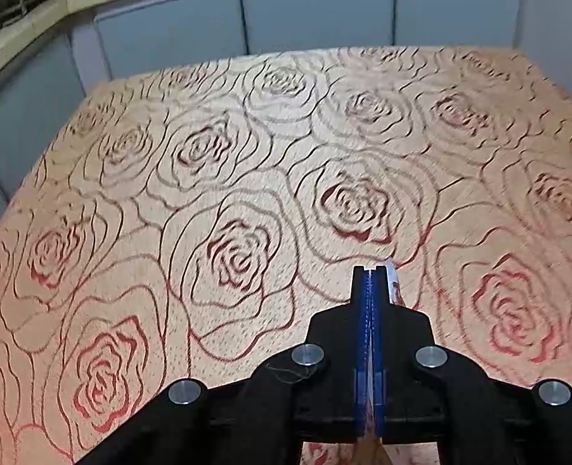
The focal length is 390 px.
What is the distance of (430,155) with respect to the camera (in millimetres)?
314

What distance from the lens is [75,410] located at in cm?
20.4

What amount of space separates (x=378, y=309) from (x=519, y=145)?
296mm

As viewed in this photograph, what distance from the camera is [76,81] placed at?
2.702 feet

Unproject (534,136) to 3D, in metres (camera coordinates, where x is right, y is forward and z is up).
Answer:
(0.239, 0.314, 0.091)

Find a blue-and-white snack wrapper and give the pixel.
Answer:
[393,278]

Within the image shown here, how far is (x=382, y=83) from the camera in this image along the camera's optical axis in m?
0.411

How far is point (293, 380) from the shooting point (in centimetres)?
7.7

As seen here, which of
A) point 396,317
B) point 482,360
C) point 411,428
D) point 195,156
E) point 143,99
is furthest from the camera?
point 143,99

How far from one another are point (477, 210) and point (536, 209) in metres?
0.050

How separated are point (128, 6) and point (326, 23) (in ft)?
1.559

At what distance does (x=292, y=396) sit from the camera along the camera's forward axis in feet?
0.240

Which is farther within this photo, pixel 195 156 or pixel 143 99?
pixel 143 99

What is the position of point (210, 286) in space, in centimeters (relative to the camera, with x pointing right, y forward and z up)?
(-5.1, 25.8, -3.6)

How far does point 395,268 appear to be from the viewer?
0.803ft

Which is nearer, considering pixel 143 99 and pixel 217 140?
pixel 217 140

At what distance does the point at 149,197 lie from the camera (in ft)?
1.074

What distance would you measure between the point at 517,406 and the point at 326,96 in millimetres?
383
